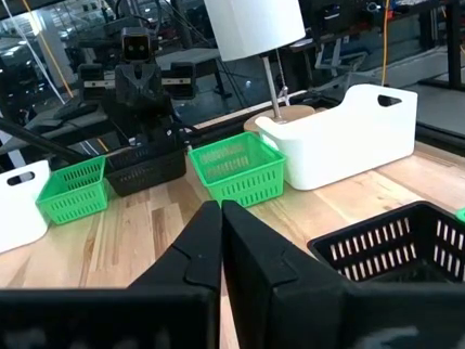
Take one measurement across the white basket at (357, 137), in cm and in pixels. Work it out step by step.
Physical size ≈ 17.9 cm
Opposite edges: (285, 153), (415, 109)
Size in pixels = √((415 - 285)² + (153 - 109)²) = 137 px
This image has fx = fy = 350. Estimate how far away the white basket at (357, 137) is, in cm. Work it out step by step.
Distance = focal length × physical size / size in pixels = 350 × 17.9 / 137 = 45.7 cm
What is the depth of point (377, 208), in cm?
39.7
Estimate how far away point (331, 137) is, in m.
0.448
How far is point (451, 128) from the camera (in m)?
2.190
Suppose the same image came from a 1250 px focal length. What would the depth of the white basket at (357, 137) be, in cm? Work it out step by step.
Distance = focal length × physical size / size in pixels = 1250 × 17.9 / 137 = 163.3 cm
